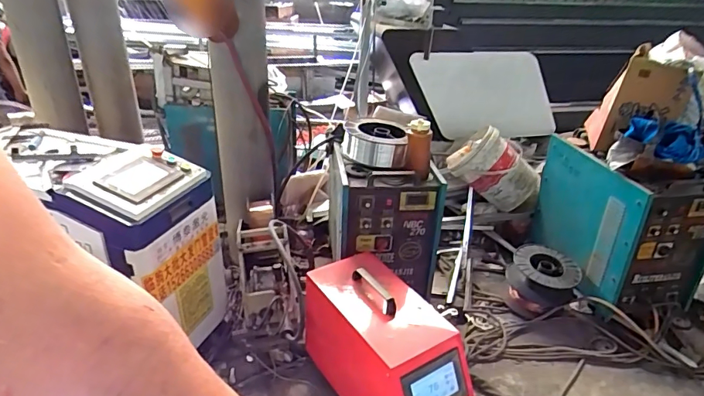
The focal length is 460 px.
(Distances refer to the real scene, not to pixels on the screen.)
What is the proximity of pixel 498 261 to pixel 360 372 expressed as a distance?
41.37 inches

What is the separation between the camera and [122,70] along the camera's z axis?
2176 mm

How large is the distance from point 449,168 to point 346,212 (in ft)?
2.872

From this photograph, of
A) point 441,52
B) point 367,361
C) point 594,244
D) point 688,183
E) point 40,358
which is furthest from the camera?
point 441,52

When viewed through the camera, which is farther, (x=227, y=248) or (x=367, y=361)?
(x=227, y=248)

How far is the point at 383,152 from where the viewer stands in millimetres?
1673

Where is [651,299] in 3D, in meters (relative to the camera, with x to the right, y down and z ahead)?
(1.133, 0.385, 1.757)

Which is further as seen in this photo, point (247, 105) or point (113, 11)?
point (113, 11)

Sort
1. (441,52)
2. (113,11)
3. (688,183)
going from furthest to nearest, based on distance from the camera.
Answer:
1. (441,52)
2. (113,11)
3. (688,183)

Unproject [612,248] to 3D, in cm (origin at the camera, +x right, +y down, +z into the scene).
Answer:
(95.0, 18.5, 169.7)

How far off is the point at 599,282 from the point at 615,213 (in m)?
0.284

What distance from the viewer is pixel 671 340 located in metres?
1.745

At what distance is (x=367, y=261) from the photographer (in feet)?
5.109

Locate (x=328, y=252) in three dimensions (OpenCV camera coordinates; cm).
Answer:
(-11.3, 26.2, 223.2)

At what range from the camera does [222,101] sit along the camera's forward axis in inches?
73.98

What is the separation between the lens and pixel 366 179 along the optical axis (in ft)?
5.231

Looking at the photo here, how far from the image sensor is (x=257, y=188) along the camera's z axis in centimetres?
193.6

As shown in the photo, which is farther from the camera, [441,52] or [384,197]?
[441,52]

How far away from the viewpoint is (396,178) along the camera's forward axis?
5.232 ft

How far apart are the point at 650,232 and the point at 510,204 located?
71.5cm

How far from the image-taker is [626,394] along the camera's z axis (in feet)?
5.093

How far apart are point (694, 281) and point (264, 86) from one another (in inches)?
72.41

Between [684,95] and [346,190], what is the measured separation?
121.8 centimetres
